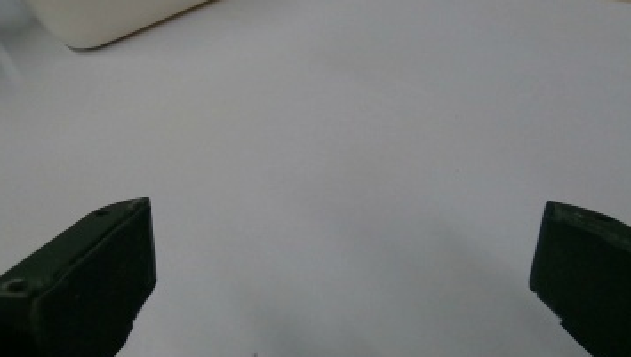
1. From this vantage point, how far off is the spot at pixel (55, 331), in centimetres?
5.6
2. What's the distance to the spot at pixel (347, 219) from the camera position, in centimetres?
18.9
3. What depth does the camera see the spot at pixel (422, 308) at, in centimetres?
15.4
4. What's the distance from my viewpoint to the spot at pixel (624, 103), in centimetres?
22.5
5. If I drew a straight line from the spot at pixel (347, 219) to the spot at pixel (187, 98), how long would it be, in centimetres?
16.1
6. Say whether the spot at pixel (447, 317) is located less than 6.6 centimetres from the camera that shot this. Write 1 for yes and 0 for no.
0
